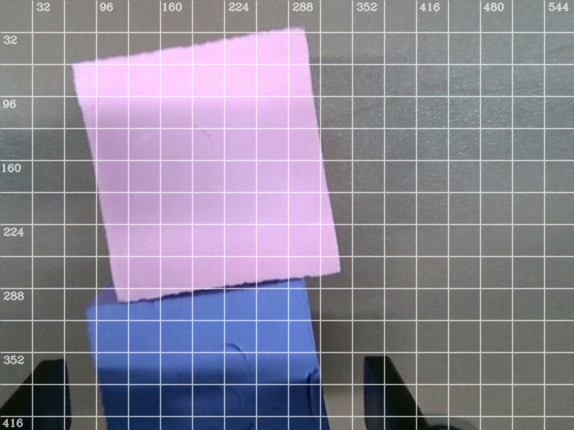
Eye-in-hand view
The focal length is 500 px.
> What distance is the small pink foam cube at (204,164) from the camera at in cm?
12.0 centimetres
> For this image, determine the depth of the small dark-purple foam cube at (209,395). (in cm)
13.1 centimetres
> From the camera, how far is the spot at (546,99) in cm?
18.4 centimetres
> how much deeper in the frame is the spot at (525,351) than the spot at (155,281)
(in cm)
7.5 centimetres
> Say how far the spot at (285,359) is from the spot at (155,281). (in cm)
3.8 centimetres
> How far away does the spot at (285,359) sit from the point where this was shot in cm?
13.0 centimetres
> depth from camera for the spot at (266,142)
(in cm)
12.0 centimetres
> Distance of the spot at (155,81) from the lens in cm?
11.8 centimetres
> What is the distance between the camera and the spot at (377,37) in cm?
17.8 centimetres
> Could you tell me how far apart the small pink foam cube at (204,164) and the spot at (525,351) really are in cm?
14.9 centimetres
